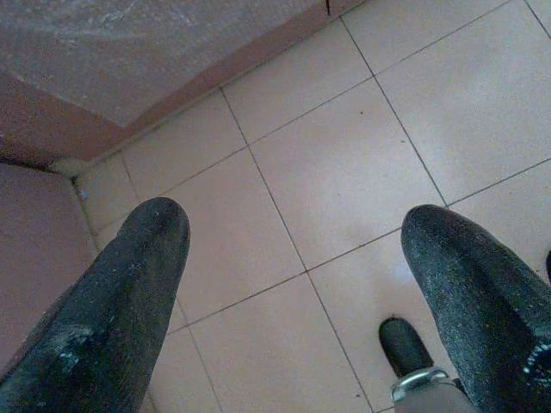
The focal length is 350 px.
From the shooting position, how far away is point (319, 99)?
716mm

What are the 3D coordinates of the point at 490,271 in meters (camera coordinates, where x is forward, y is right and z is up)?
(0.067, 0.042, -0.013)

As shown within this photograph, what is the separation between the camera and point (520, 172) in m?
0.61

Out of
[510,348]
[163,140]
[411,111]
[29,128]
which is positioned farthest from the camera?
[163,140]

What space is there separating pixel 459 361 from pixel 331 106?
26.74 inches

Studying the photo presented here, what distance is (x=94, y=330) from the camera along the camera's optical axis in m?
0.06

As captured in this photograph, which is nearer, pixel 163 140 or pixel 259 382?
pixel 259 382

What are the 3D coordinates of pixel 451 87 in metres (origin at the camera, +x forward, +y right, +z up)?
(0.654, 0.334, 0.228)

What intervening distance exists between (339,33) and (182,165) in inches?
17.47

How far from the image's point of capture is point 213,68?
65.3 centimetres

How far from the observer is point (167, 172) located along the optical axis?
805mm

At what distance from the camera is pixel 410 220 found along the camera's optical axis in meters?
0.10

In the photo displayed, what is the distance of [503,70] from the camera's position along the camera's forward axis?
2.073 feet

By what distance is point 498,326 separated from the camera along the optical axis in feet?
0.21

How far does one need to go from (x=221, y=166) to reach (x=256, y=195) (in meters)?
0.11

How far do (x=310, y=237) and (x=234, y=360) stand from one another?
30.9 cm

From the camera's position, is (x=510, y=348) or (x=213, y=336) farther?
(x=213, y=336)

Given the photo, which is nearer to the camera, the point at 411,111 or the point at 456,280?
the point at 456,280

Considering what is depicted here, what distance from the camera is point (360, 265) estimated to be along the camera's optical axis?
0.67 meters

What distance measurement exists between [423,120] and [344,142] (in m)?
0.15

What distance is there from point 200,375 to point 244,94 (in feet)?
2.06

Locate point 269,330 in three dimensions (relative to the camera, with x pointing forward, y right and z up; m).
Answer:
(0.710, -0.015, -0.258)

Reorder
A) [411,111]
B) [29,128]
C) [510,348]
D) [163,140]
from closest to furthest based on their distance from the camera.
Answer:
[510,348] → [29,128] → [411,111] → [163,140]
